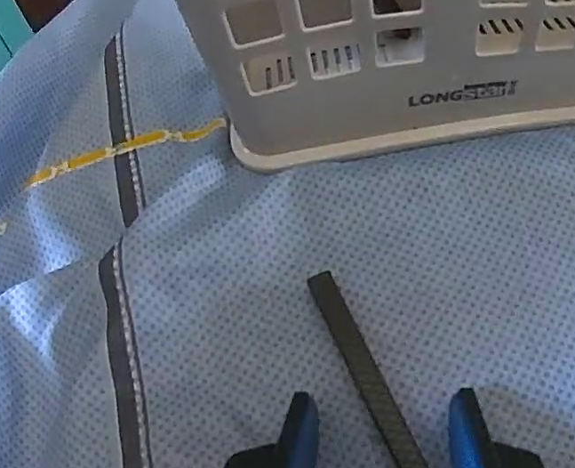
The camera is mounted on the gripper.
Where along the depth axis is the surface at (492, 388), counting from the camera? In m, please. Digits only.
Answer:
0.12
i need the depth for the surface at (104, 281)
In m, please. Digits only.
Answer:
0.15
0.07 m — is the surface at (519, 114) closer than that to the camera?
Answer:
No.
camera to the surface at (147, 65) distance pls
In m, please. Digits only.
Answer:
0.19
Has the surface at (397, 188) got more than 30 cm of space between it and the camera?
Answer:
No.
